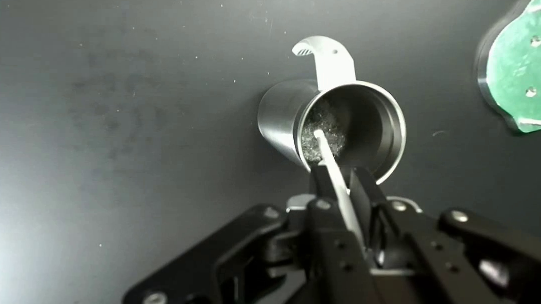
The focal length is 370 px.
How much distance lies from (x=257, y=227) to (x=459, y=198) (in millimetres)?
539

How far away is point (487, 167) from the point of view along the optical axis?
0.558 metres

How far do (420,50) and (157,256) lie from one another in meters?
0.465

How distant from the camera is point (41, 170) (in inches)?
18.43

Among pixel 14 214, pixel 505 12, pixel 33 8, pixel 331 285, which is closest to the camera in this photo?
pixel 331 285

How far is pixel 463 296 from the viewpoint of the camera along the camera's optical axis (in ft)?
0.252

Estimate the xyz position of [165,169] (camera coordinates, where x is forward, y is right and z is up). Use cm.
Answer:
(48.9, -14.0, -2.3)

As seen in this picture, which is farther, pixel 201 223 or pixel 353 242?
pixel 201 223

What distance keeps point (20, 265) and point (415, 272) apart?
0.548 m

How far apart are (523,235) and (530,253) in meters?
0.011

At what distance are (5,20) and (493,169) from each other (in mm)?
689

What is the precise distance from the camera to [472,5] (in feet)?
1.669

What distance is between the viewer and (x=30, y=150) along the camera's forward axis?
46.2 cm

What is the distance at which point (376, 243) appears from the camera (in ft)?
0.435

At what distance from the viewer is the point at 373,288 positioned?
3.13 inches

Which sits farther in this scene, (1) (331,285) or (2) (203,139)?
(2) (203,139)

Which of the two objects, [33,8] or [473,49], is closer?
[33,8]

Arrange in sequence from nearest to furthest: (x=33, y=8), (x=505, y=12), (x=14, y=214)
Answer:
(x=33, y=8) < (x=14, y=214) < (x=505, y=12)

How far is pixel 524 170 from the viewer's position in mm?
568

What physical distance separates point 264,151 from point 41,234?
1.020 ft

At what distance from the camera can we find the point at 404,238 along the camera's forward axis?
0.341 ft

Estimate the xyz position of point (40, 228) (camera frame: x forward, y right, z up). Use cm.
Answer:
(48.1, -29.9, -10.0)

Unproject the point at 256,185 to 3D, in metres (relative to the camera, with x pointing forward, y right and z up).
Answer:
(0.511, -0.020, -0.047)
